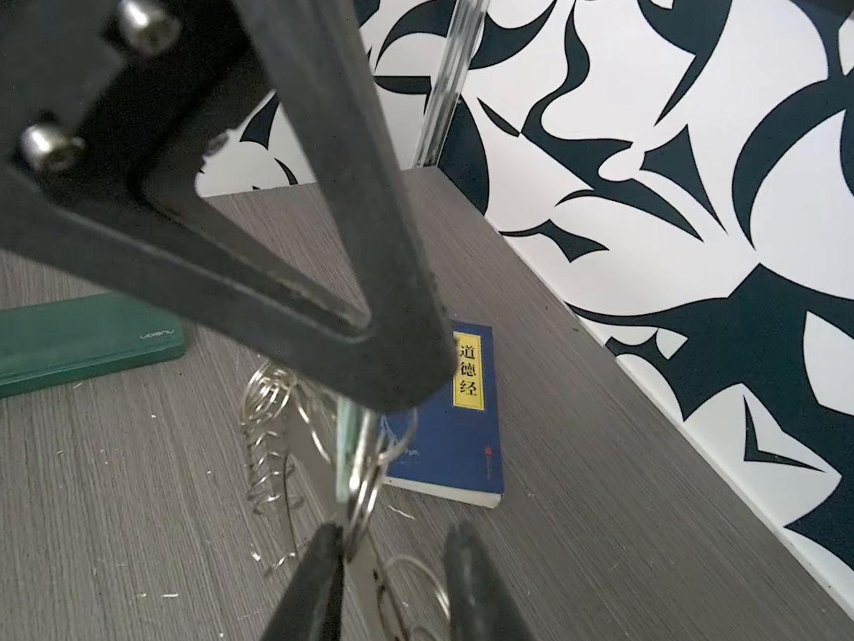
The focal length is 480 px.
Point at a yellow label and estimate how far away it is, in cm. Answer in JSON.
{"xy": [476, 348], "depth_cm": 52.4}
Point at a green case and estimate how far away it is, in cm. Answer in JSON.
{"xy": [10, 351], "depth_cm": 39.1}
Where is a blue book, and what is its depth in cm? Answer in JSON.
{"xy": [452, 459], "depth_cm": 42.6}
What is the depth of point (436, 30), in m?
0.724
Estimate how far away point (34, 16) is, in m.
0.059
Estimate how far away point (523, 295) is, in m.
0.634
